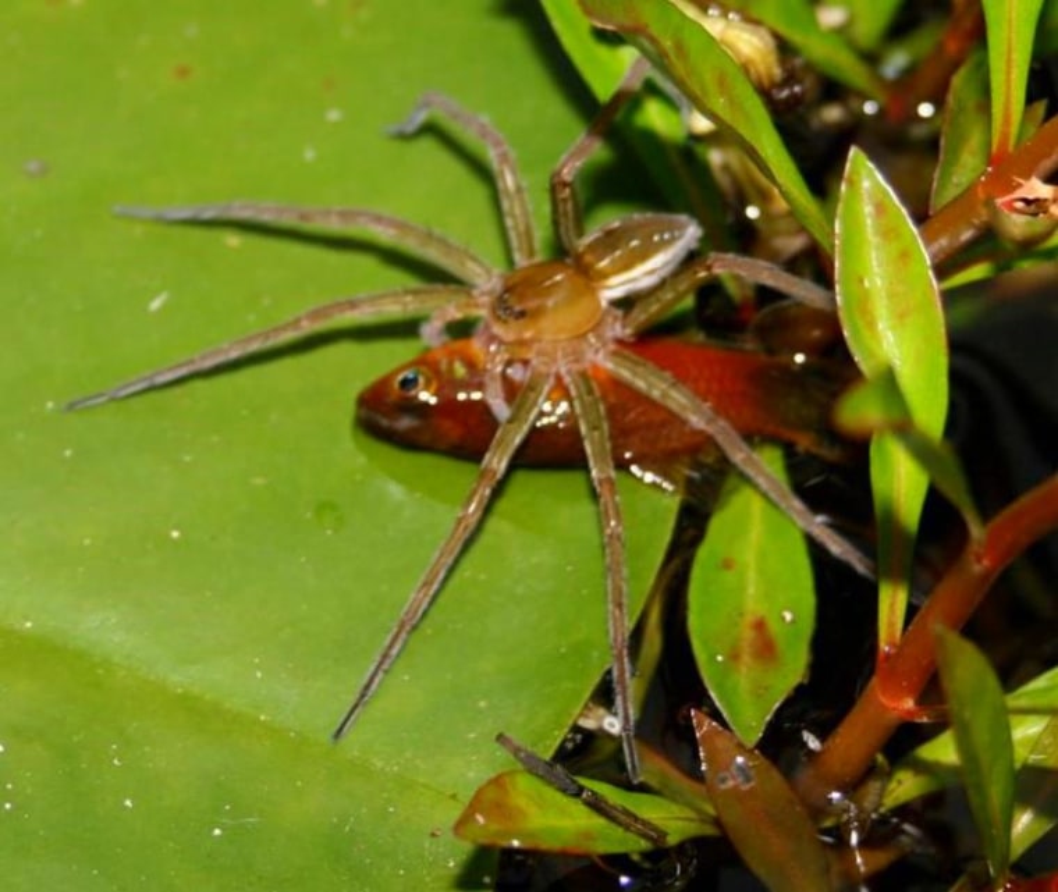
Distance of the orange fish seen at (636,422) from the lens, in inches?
Around 8.2 in.

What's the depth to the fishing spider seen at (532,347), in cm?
Maybe 20.9 cm.

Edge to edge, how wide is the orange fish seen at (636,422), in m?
0.009 m

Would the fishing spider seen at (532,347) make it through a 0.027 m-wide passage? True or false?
False

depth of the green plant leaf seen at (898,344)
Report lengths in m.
It's roughly 0.175 m from the lens.

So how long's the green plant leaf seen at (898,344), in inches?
I make the green plant leaf seen at (898,344) about 1.3 in.

